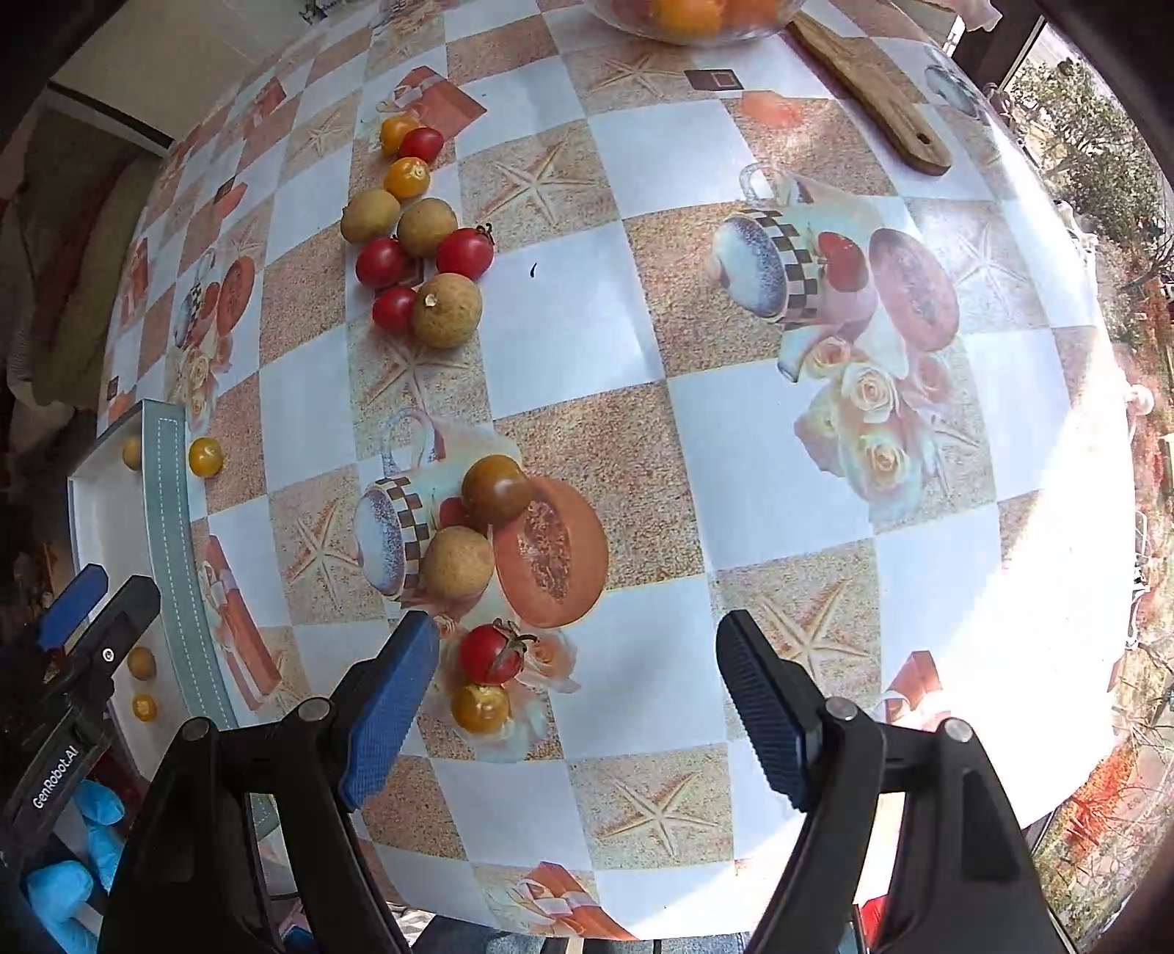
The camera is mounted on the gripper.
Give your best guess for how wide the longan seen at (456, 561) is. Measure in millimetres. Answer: roughly 23 mm
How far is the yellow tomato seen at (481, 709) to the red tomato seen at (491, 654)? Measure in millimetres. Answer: roughly 23 mm
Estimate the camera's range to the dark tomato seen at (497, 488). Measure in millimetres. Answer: roughly 141 mm
